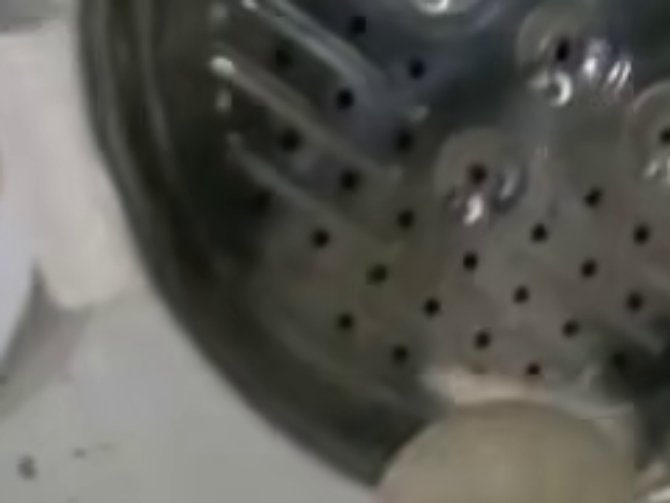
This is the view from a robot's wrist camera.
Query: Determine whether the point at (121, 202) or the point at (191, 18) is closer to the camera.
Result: the point at (121, 202)
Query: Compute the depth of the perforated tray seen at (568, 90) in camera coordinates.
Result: 34.0 centimeters
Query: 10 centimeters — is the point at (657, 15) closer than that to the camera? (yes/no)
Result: no
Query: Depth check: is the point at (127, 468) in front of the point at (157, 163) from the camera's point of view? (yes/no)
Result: no
